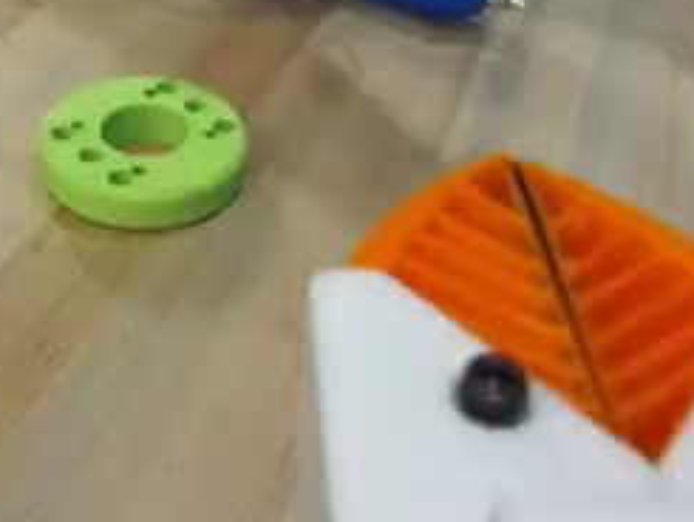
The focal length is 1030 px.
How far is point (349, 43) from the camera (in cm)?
55.2
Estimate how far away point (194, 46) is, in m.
0.536
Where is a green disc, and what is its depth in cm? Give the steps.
Pixel: (140, 143)
Opposite edges: (41, 153), (245, 153)
Size in the image = 245 - 41 = 204 px
Actual size: about 8.4 cm
Depth = focal length * actual size / size in the image = 1030 * 8.4 / 204 = 42.4 cm
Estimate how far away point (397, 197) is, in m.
0.451
